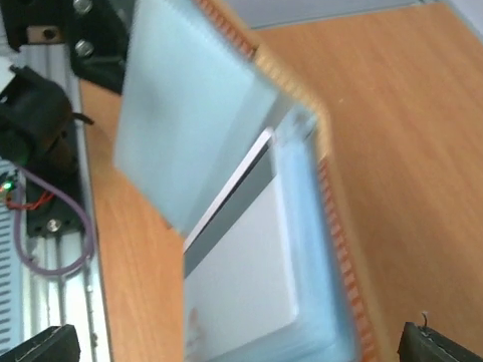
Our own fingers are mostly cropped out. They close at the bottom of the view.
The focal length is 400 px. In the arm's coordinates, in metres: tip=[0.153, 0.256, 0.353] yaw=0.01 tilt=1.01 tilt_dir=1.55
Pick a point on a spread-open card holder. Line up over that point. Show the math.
Spread-open card holder: pixel (206, 86)
Where the gripper would land: (236, 357)
Offset right in the picture ≈ -0.011 m
Offset up in the picture ≈ 0.078 m
Picture right, in the arm's axes = (cos(yaw), sin(yaw)) = (cos(0.01), sin(0.01)) = (1.000, 0.010)
Picture up, in the arm's axes = (-sin(yaw), cos(yaw)) = (-0.010, 1.000)
Move = offset right × picture right + offset up × picture up = -0.011 × (1.000, 0.010) + 0.078 × (-0.010, 1.000) = (-0.012, 0.078) m
Target = tip + move = (0.153, 0.256) + (-0.012, 0.078) = (0.141, 0.334) m
Length of the move = √((-0.012)² + 0.078²) = 0.079 m
Lined up before moving (within 0.02 m)? 0.079 ≥ 0.02, so no
